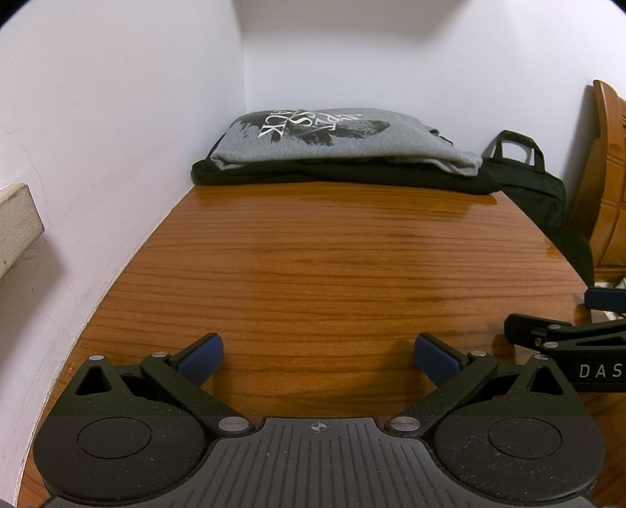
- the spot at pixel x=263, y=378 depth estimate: 13 centimeters.
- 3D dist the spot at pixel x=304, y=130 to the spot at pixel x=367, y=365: 32 centimeters.
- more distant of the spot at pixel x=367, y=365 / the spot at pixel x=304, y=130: The spot at pixel x=304, y=130.
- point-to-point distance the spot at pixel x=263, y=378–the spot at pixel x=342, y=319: 5 centimeters.
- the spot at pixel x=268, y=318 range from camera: 16 centimeters.
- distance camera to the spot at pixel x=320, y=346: 14 centimeters.
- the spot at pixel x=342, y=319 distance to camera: 16 centimeters.
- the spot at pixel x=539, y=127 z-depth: 48 centimeters.
